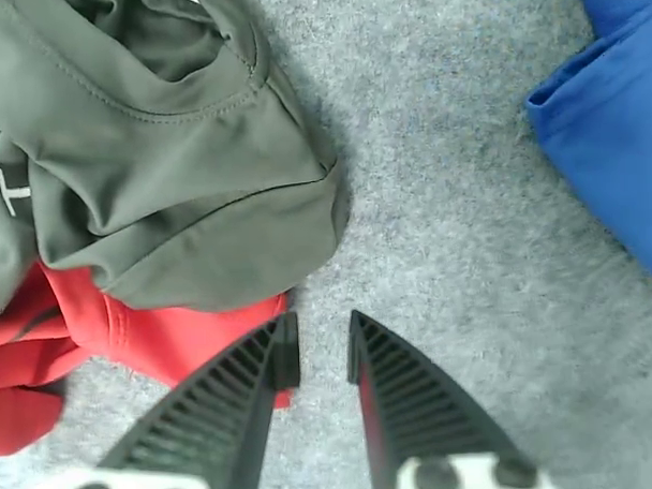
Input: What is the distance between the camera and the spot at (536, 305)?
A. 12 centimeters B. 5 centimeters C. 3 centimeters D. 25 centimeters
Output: D.
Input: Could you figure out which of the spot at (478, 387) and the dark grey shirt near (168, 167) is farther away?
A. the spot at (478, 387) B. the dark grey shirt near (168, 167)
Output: A.
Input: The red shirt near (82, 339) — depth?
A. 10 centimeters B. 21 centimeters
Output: B.
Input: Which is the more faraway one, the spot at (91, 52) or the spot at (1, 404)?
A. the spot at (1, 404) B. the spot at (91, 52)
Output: A.
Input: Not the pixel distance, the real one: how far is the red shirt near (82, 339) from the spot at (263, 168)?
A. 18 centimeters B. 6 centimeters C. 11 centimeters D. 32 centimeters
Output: C.
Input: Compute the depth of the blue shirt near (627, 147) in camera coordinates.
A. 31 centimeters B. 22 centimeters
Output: B.
